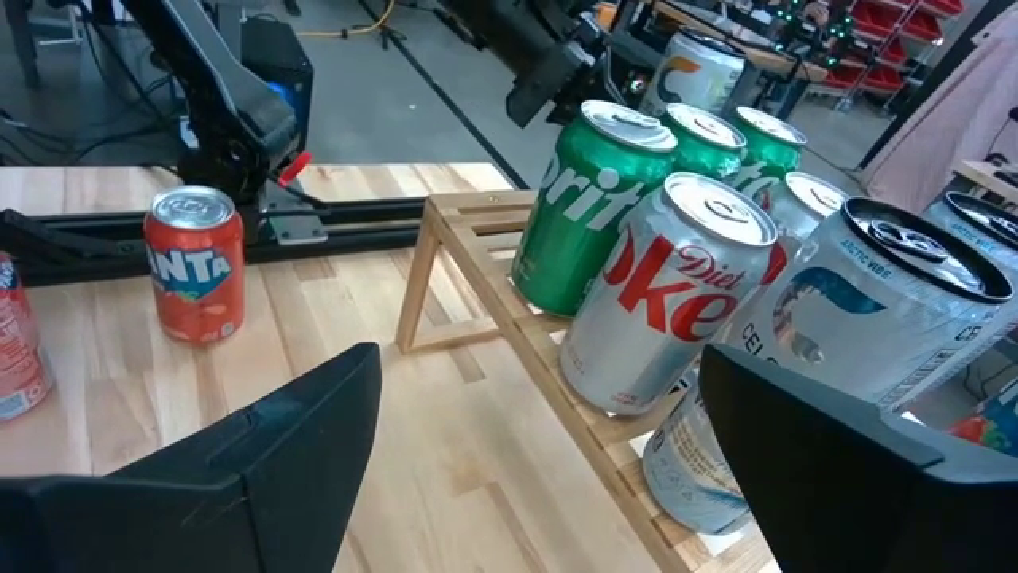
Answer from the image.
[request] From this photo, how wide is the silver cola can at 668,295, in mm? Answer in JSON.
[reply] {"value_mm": 59}
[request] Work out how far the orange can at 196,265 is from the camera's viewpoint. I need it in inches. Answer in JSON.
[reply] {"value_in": 14.7}
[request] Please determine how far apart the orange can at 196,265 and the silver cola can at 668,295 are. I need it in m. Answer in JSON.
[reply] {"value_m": 0.332}
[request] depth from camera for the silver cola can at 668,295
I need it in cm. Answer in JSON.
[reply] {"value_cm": 22.5}
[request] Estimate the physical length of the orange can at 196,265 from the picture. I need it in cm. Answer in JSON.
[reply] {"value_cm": 12.6}
